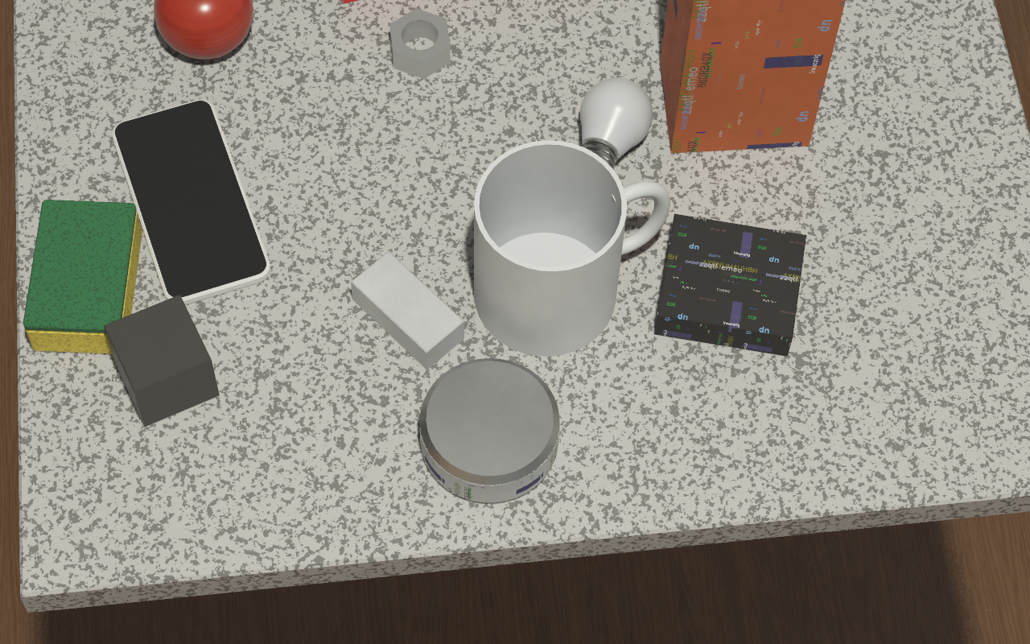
Q1. Where along the depth axis is the bulb at 615,117, counting from the camera? Reply in plain English.
A1. Approximately 1.42 m.

Q2. At what distance from the camera does the spot at pixel 1011,371 appear? Reply in plain English.
A2. It's about 1.39 m away.

Q3. I'm wondering how far the spot at pixel 51,559 is from the phone at 191,202. Reply in plain English.
A3. Best guess: 0.25 m.

